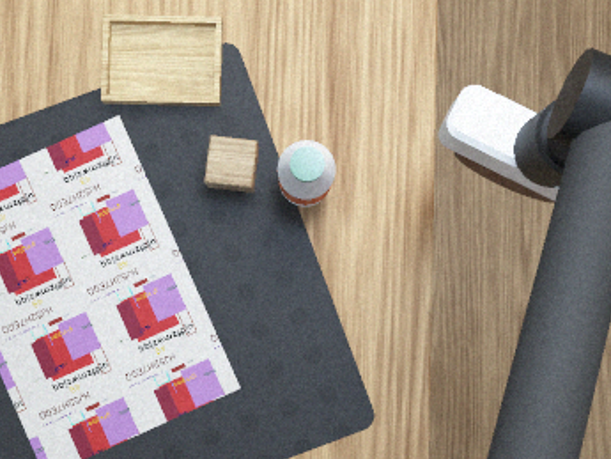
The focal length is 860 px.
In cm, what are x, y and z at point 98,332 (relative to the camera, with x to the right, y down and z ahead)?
(-20.5, 10.2, 84.1)

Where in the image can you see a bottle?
(305, 172)

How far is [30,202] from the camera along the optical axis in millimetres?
848

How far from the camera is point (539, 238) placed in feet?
5.51

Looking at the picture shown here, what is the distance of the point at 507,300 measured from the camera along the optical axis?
167.0cm

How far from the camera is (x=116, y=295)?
843mm

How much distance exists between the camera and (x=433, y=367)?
1659 mm

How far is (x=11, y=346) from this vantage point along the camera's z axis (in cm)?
83.8

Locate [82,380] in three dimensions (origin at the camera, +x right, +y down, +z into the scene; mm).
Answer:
(-220, 148, 837)

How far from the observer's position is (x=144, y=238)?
847 millimetres

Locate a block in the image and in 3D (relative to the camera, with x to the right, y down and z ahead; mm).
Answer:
[231, 163], at (-70, -62, 808)

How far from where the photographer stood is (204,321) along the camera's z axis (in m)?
0.84

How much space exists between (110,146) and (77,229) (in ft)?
0.29

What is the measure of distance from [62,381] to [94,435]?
6.1 centimetres
